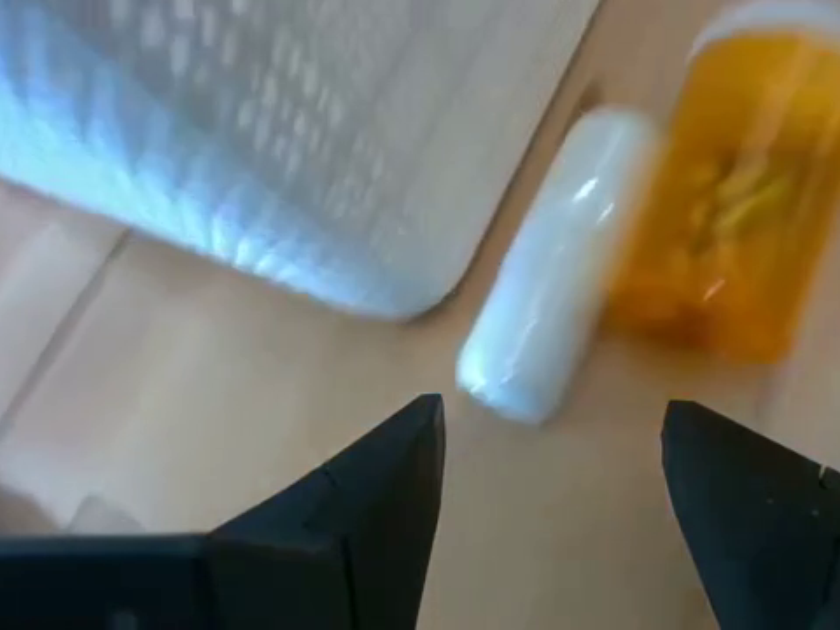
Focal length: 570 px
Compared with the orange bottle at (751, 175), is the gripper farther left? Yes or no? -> Yes
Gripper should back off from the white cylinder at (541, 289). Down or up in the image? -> Down
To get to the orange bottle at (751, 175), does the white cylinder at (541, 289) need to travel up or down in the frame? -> Up
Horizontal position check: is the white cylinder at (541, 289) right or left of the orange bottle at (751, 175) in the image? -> Left
